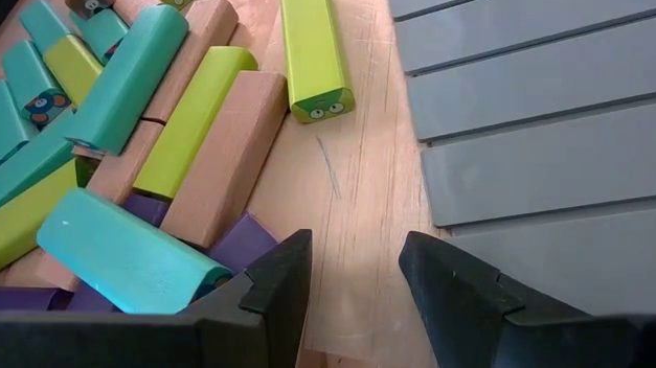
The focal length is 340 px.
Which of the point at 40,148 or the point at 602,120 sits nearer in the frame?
the point at 602,120

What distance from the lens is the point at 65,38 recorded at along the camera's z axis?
0.208 m

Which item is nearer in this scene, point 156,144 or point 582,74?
point 582,74

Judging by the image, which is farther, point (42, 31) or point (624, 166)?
point (42, 31)

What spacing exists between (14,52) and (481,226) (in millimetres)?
299

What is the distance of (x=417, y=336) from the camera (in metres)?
0.099

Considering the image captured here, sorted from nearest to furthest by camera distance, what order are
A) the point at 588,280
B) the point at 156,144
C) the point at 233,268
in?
1. the point at 588,280
2. the point at 233,268
3. the point at 156,144

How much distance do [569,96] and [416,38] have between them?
6.1cm

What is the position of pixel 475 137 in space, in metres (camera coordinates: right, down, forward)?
(0.051, -0.016, 0.117)

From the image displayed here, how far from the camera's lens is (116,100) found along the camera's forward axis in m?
0.151

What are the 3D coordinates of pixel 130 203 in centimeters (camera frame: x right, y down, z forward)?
(-8.5, 0.8, 14.4)

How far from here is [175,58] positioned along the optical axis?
17.4cm

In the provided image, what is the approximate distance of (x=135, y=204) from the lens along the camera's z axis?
14.3cm

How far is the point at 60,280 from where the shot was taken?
12.7 cm

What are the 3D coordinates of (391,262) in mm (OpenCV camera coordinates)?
(21, 26, 110)

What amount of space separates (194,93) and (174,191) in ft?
0.161

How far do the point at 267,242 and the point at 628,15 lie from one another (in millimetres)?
147

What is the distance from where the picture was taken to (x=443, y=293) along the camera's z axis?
0.080 metres

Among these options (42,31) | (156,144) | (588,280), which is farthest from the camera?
(42,31)

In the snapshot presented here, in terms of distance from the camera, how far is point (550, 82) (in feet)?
0.376

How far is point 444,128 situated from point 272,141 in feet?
0.231

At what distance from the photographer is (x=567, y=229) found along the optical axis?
96 mm

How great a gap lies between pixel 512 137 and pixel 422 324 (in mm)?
67
